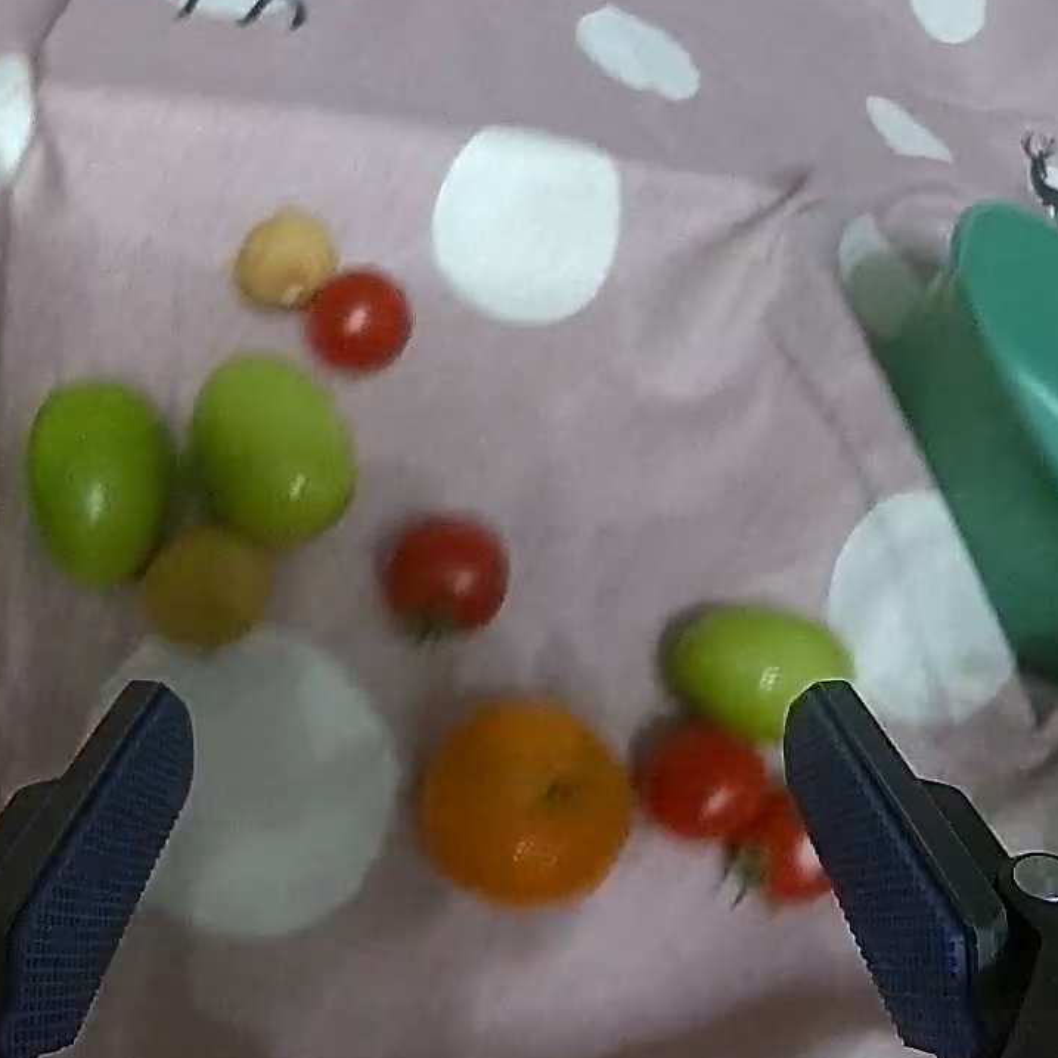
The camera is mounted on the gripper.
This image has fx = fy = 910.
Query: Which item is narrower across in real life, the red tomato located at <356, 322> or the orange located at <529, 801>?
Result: The red tomato
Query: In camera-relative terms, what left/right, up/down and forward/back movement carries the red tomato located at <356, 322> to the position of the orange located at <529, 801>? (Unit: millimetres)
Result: 43 mm right, 101 mm down and 71 mm back
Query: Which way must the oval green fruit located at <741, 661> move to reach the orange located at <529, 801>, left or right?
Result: Left
